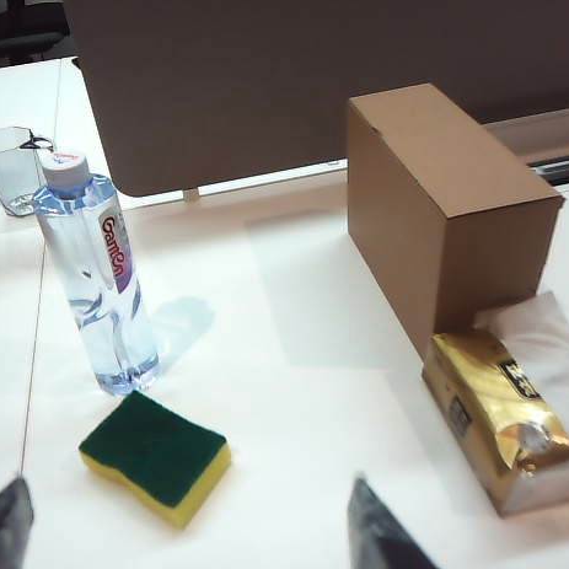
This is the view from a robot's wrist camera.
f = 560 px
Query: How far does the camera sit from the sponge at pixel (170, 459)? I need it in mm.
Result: 437 mm, roughly.
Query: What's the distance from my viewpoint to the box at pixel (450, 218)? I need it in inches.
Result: It's 16.2 in away.
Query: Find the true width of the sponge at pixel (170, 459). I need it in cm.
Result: About 6.7 cm across.
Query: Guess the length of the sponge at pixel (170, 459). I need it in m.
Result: Looks like 0.107 m.
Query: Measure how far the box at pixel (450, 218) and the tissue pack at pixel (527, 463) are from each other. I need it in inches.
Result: It's about 7.0 in.
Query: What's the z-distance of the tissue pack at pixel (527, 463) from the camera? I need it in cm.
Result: It's about 37.9 cm away.
